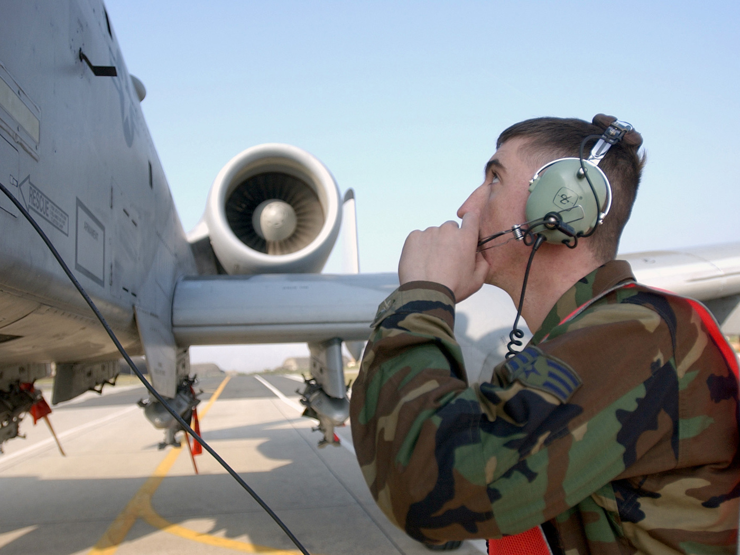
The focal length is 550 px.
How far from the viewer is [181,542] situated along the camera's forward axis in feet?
13.2

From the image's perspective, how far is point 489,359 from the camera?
329 cm

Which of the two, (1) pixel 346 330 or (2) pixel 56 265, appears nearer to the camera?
(2) pixel 56 265

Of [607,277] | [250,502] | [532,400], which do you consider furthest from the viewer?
[250,502]

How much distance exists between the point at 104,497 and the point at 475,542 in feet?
12.1

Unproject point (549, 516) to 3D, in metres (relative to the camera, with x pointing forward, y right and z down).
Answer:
(0.71, 0.23, 0.31)

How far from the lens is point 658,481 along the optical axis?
78 centimetres

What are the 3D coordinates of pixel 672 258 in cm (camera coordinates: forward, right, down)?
(456, 245, -16)

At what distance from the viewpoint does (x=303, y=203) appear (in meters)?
5.37

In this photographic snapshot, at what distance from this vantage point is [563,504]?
71 centimetres

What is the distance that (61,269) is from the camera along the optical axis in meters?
2.00

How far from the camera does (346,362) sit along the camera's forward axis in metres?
44.3

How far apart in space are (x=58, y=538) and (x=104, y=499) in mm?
1274

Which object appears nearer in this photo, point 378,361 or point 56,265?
point 378,361

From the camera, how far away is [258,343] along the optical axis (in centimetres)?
451

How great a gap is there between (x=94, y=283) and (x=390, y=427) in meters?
2.13

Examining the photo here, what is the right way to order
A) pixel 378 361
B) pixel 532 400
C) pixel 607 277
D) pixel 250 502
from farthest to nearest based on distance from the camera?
pixel 250 502 > pixel 607 277 > pixel 378 361 > pixel 532 400

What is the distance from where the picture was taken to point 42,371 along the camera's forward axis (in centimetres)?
555

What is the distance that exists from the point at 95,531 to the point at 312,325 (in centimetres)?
236

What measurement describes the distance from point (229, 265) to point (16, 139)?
3.42m

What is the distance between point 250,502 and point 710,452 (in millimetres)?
5049

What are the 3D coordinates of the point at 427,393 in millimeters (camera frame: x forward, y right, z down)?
(726, 75, 152)

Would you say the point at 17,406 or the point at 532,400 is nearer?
the point at 532,400
